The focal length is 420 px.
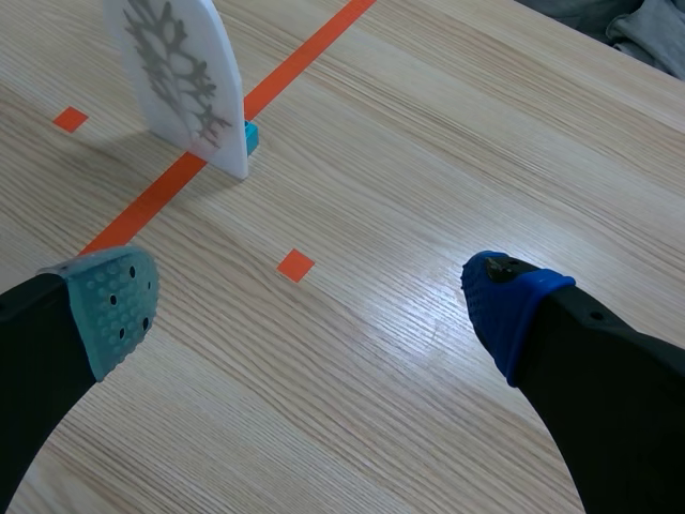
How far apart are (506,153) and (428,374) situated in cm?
21.3

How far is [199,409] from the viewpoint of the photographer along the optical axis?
258 millimetres

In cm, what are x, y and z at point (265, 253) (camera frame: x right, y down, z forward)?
(-6.1, -0.1, 30.7)

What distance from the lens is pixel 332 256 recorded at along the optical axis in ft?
1.02

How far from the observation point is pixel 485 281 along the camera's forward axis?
10.5cm

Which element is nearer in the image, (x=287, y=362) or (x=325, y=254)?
(x=287, y=362)

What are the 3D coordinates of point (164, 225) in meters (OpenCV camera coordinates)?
(-0.135, -0.022, 0.305)

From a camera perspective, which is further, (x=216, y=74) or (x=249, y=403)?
(x=249, y=403)

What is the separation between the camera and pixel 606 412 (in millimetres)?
72

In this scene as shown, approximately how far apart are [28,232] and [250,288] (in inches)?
6.33

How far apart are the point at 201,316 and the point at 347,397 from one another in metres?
0.11

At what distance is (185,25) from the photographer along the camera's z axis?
22.1 cm

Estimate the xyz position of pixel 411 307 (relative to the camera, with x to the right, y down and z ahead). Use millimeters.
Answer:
(45, 38, 304)

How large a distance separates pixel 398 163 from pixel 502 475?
0.24 metres

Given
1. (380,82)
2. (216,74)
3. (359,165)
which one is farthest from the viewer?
(380,82)

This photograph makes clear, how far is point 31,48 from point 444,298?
40.6 centimetres

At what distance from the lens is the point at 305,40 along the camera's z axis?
40.3cm

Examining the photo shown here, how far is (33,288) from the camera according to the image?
76 mm

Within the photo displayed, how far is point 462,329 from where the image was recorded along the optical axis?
302mm

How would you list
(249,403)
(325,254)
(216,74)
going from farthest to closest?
(325,254) → (249,403) → (216,74)

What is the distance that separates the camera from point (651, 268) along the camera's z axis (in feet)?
1.13

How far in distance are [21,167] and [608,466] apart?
0.39 meters

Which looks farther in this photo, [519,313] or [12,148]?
[12,148]
